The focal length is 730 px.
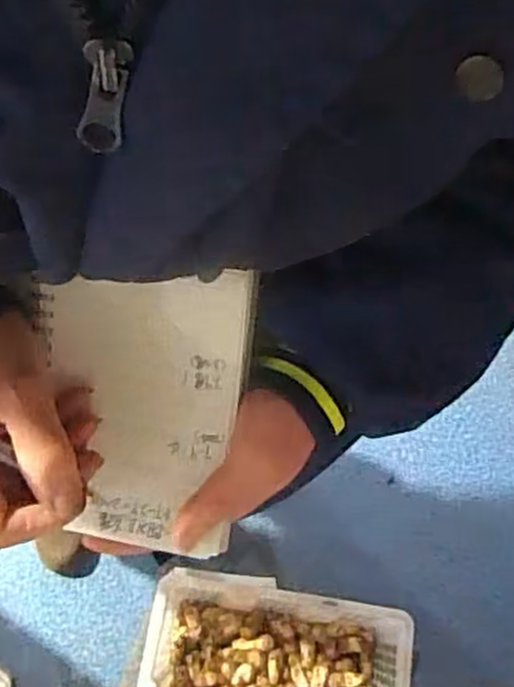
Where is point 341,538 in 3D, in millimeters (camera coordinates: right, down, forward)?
(144, 337, 1260)

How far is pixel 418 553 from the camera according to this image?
127.8 centimetres

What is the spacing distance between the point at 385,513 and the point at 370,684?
33.5 centimetres

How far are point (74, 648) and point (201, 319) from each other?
1.033m

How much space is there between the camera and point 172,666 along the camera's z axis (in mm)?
1058

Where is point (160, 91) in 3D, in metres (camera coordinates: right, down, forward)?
(-0.023, -0.059, 0.172)

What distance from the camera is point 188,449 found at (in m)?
0.371

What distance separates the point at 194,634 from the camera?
42.49 inches

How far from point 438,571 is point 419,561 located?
37 mm

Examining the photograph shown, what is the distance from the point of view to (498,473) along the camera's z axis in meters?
1.349

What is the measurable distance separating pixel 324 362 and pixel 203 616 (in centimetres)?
81.1

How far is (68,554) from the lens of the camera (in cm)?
122.0

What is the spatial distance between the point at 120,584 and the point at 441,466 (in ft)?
1.993

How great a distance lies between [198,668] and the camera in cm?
104.7

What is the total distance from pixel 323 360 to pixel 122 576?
3.248 ft

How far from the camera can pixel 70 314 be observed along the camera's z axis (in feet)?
1.220

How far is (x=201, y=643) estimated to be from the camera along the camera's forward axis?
1.076 meters

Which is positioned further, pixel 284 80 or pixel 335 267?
pixel 335 267

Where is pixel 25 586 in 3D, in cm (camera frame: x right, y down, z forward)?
(-39.8, 41.7, 123.6)
